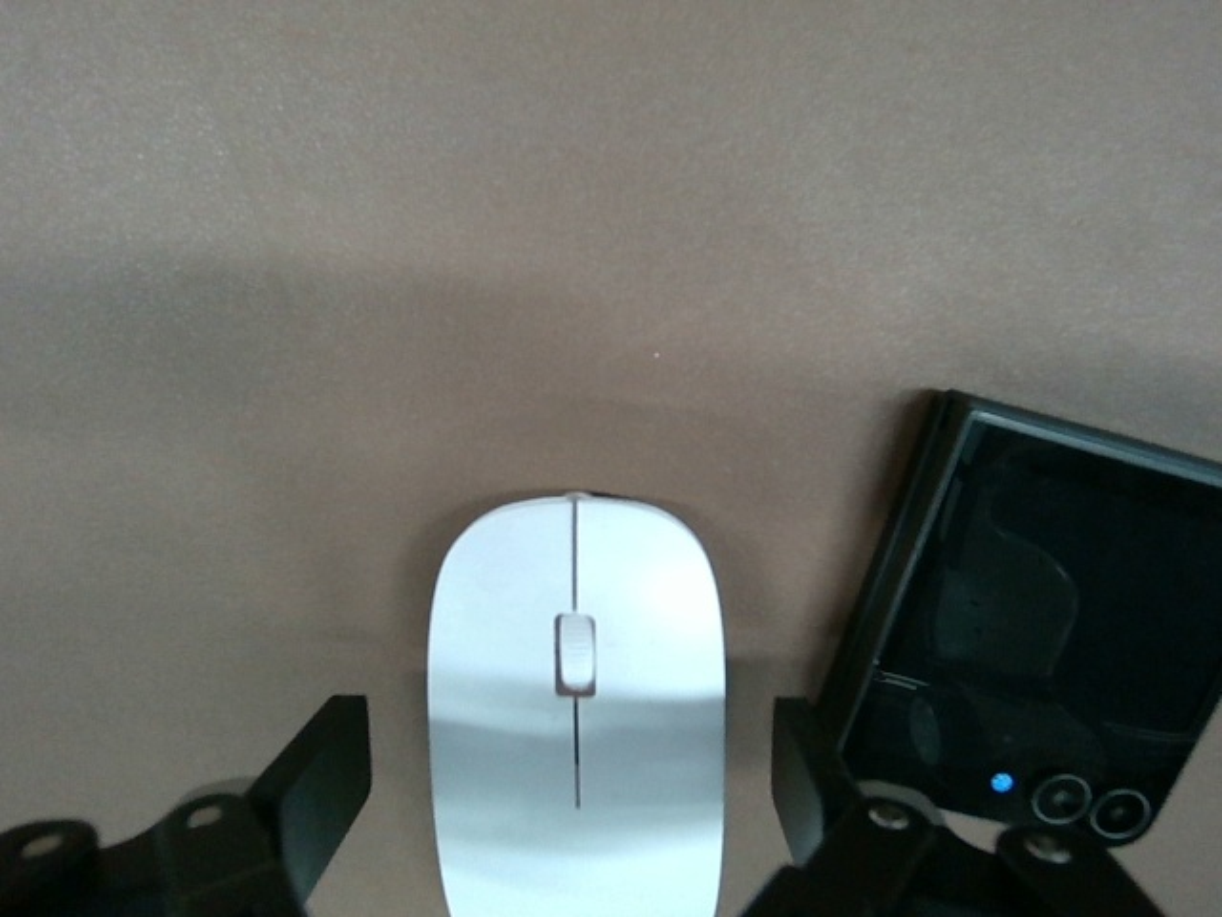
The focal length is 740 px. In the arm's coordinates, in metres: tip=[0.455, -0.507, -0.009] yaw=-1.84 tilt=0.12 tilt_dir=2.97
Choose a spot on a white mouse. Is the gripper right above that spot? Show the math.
White mouse: pixel (575, 719)
Spot straight below the gripper: (570, 746)
Gap right in the picture ≈ 0.003 m
Gap up in the picture ≈ 0.022 m
Picture right, in the arm's axes = (cos(yaw), sin(yaw)) = (cos(-1.84), sin(-1.84)) = (-0.266, -0.964)
Picture up, in the arm's axes = (-sin(yaw), cos(yaw)) = (0.964, -0.266)
Move = gap right · picture right + gap up · picture up = 0.003 · (-0.266, -0.964) + 0.022 · (0.964, -0.266) = (0.020, -0.009) m
Goal = tip + move = (0.455, -0.507) + (0.020, -0.009) = (0.475, -0.516) m
Length of the move = √(0.020² + (-0.009)²) = 0.022 m
Lined up (within 0.02 m)? 0.022 ≥ 0.02, so no
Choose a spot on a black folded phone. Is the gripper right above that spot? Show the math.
Black folded phone: pixel (1041, 612)
Spot straight below the gripper: (570, 746)
Gap right in the picture ≈ 0.092 m
Gap up in the picture ≈ 0.037 m
Picture right, in the arm's axes = (cos(yaw), sin(yaw)) = (cos(-1.84), sin(-1.84)) = (-0.266, -0.964)
Picture up, in the arm's axes = (-sin(yaw), cos(yaw)) = (0.964, -0.266)
Move = gap right · picture right + gap up · picture up = 0.092 · (-0.266, -0.964) + 0.037 · (0.964, -0.266) = (0.011, -0.099) m
Goal = tip + move = (0.455, -0.507) + (0.011, -0.099) = (0.466, -0.606) m
Length of the move = √(0.011² + (-0.099)²) = 0.100 m
Lined up (within 0.02 m)? 0.100 ≥ 0.02, so no
